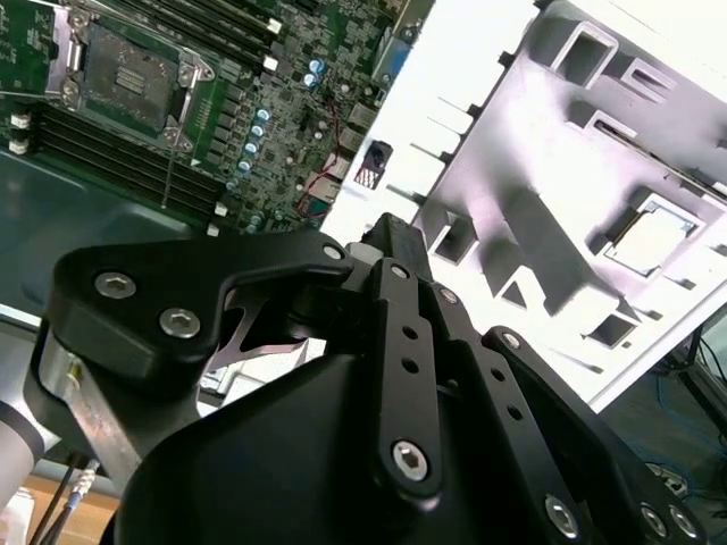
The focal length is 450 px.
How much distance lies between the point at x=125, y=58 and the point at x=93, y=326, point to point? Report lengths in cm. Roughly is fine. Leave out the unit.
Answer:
30
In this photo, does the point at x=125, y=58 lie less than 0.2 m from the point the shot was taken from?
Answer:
no
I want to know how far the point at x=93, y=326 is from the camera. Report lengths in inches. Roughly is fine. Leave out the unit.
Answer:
3
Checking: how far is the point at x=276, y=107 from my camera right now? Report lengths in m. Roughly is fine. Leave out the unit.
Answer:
0.31
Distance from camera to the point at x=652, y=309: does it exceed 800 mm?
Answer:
no
